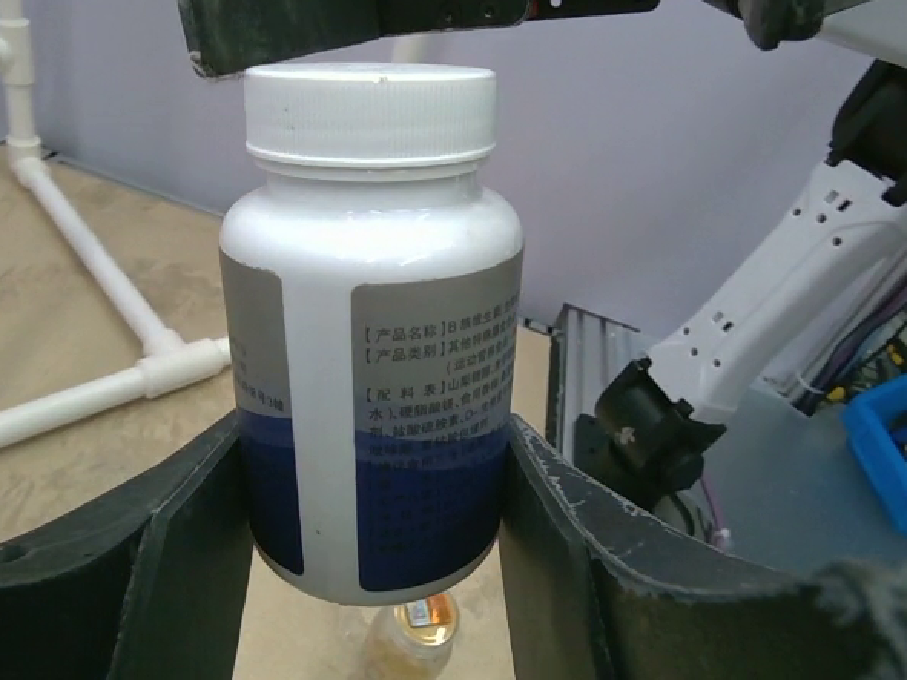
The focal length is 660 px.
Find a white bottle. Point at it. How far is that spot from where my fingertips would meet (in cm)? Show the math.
Where the fingertips would meet: at (379, 424), depth ≈ 14.8 cm
White bottle: at (367, 312), depth ≈ 9.3 cm
Ahead = object depth − fingertip depth = 9.3 − 14.8 = -5.5 cm
Right of the fingertips ≈ 0.1 cm
Down from the fingertips ≈ -2.5 cm
Distance = √(ahead² + right² + down²) = √((-5.5)² + 0.1² + (-2.5)²) = 6.0 cm
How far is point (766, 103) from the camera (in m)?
0.656
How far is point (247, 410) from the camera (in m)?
0.109
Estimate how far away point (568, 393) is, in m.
0.707
